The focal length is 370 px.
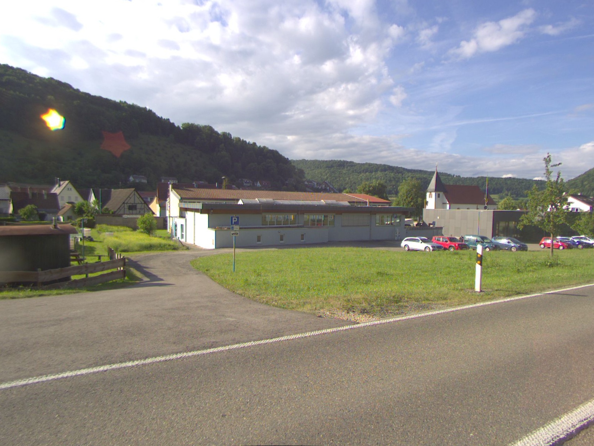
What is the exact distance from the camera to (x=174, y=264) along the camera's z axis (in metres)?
21.5

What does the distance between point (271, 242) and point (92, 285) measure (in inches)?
1280

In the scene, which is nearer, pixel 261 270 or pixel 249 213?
pixel 261 270

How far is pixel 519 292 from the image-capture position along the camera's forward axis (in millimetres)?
8476

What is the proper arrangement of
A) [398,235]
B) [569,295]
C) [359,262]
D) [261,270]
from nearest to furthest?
1. [569,295]
2. [261,270]
3. [359,262]
4. [398,235]

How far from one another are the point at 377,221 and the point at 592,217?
25.4 meters

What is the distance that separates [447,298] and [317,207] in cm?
4201

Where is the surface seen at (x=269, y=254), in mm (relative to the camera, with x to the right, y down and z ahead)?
(-2066, 2256, 26874)

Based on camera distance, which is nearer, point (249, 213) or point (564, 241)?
point (249, 213)

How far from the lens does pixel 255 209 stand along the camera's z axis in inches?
1782

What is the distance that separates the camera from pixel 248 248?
115 feet

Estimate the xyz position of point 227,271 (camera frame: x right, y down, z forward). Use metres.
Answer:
(-3.14, 2.09, 16.21)

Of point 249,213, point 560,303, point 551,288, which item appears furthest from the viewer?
point 249,213

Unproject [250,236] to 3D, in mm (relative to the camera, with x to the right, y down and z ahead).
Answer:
(-5397, 1549, 42342)

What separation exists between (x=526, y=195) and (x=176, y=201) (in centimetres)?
4752

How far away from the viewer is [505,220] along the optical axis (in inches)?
2568

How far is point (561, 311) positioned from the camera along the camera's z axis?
666cm

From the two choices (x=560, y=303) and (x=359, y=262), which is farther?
(x=359, y=262)

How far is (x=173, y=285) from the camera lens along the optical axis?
1102cm

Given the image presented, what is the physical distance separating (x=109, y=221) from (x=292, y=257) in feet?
199

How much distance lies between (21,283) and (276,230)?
3314cm

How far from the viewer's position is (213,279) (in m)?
13.4

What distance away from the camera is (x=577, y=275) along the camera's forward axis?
453 inches
